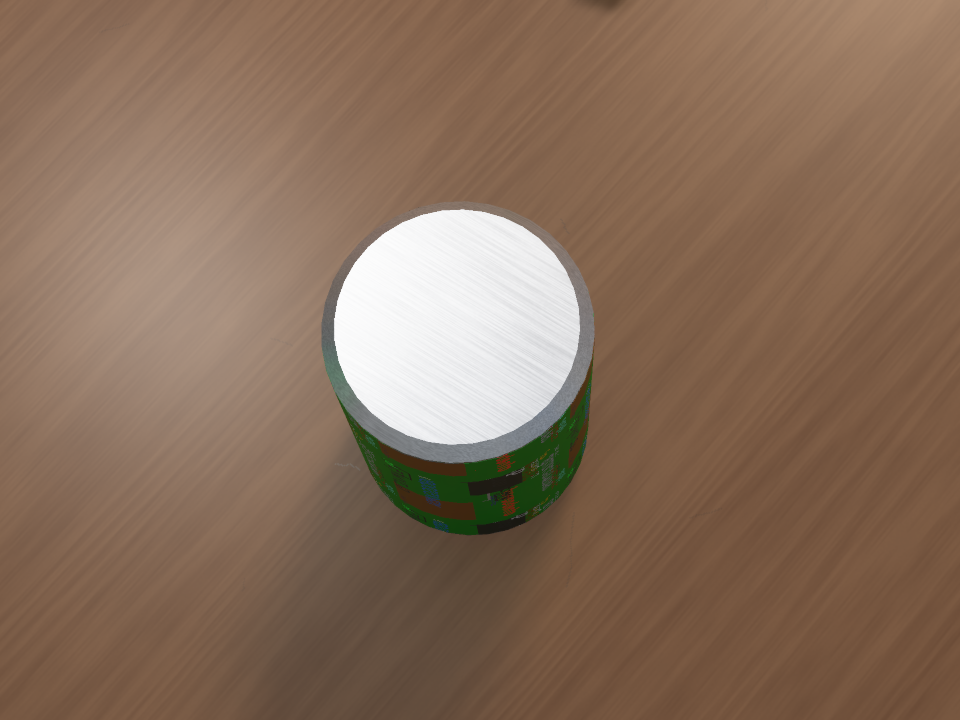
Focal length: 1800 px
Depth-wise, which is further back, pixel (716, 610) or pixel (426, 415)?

Pixel (716, 610)

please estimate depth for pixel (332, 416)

23.2 in

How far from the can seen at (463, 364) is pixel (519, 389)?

0.6 in

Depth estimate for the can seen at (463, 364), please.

18.9 in

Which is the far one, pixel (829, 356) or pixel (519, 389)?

Pixel (829, 356)

